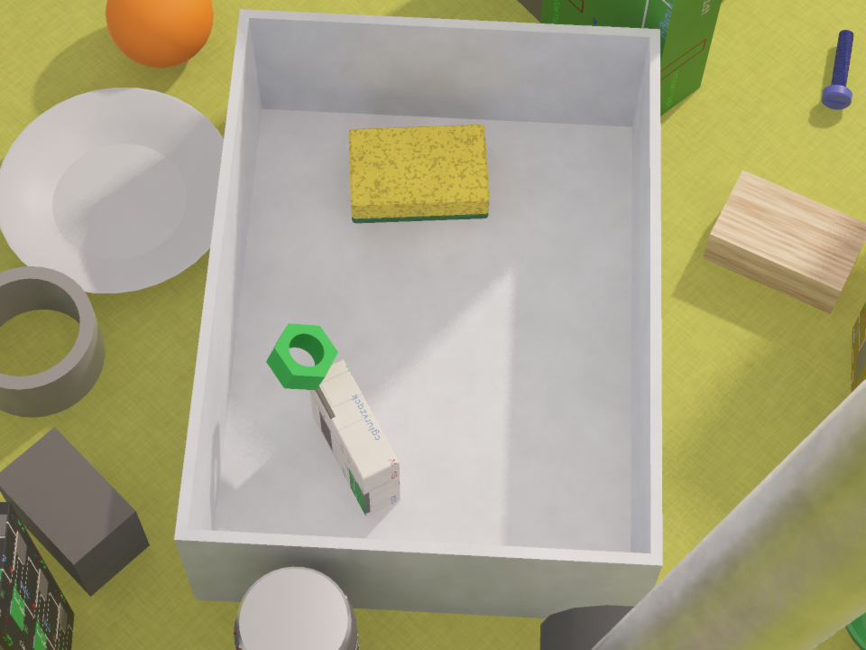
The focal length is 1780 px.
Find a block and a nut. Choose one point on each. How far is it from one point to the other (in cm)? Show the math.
Block: at (786, 241), depth ≈ 128.8 cm
Nut: at (308, 342), depth ≈ 119.5 cm
Gap across the image ≈ 34.6 cm
Depth gap = 128.8 − 119.5 = 9.3 cm
Total distance = √(gap across the image² + depth gap²) = √(34.6² + 9.3²) = 35.8 cm
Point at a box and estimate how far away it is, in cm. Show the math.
Location: (356, 440)
Edges: (324, 379), (390, 504)
Apparent span = √((390 − 324)² + (504 − 379)²) = 141 px
Actual span ≈ 10.0 cm
Distance from the camera = focal length × actual span / apparent span = 1780 × 10.0 / 141 = 126.2 cm
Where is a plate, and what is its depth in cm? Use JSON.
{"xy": [113, 189], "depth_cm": 134.1}
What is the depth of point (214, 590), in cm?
118.3
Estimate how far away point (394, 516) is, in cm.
122.7
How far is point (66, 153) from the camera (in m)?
1.350
